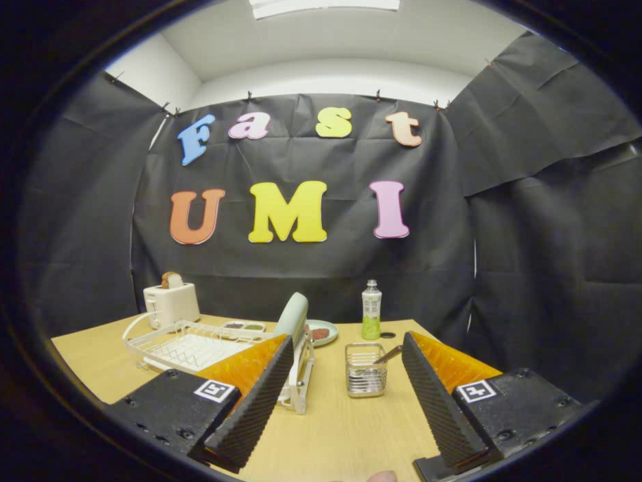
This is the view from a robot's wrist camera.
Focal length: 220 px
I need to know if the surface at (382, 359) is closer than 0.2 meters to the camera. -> No
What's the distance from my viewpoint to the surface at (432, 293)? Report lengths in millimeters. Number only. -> 897
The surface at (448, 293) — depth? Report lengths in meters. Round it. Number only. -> 0.88
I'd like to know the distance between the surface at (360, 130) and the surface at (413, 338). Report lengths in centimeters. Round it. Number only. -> 118
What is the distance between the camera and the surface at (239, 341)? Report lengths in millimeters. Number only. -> 572
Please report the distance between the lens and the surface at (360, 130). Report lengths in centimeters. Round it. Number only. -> 102
